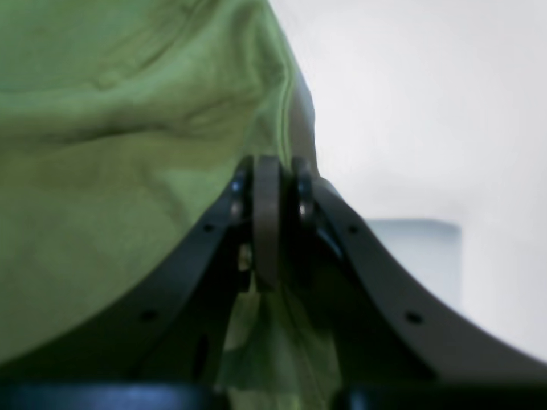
[INFO] farthest of the spot at (x=111, y=34) and the spot at (x=372, y=338): the spot at (x=111, y=34)
[INFO] camera-to-spot at (x=337, y=144) distance: 13.7 cm
[INFO] camera proximity the spot at (x=50, y=185) vs the spot at (x=525, y=282): the spot at (x=525, y=282)
[INFO] viewer distance to the spot at (x=536, y=187): 11.9 cm
[INFO] the spot at (x=314, y=109) depth from viewpoint: 13.8 cm
